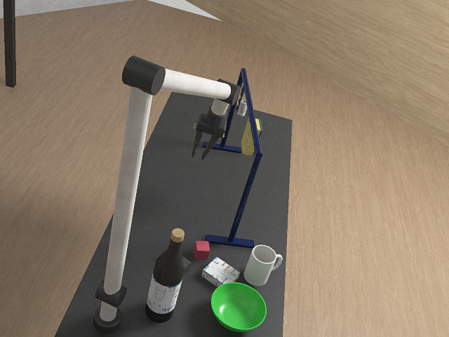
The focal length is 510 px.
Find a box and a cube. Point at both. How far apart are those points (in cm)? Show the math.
Box: pixel (219, 272), depth ≈ 149.2 cm
Cube: pixel (201, 250), depth ≈ 152.9 cm
Gap across the image ≈ 8.2 cm
Depth gap = 152.9 − 149.2 = 3.7 cm
Distance = √(gap across the image² + depth gap²) = √(8.2² + 3.7²) = 9.0 cm
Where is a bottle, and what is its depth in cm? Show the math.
Position in the image: (166, 281)
Edges: (153, 272), (181, 278)
Apparent size = √((181 − 153)² + (278 − 272)²) = 29 px
Physical size ≈ 7.3 cm
Depth = focal length × physical size / apparent size = 510 × 7.3 / 29 = 128.4 cm
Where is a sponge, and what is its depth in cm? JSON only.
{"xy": [248, 138], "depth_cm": 160.4}
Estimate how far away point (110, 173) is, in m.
3.19
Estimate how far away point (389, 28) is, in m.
4.52
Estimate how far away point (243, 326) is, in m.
1.39
